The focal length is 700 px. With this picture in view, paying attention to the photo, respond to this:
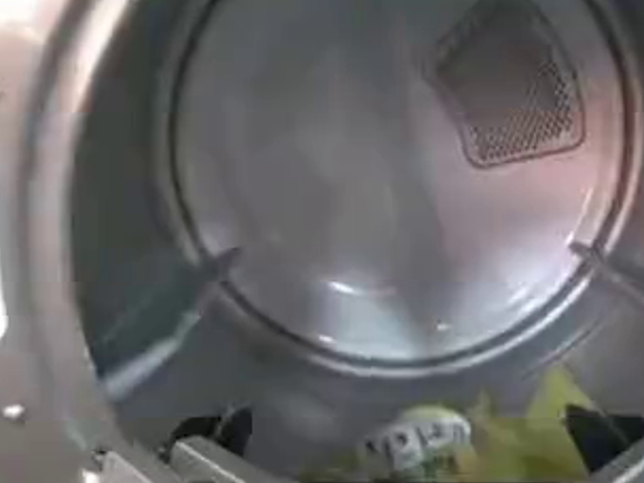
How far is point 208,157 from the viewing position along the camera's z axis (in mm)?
842

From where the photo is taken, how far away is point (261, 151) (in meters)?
0.854

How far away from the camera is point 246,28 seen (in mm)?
822

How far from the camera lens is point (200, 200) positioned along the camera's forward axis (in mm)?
842

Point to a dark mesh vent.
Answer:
(509, 73)

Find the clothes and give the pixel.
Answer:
(509, 439)

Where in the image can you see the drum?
[390,147]
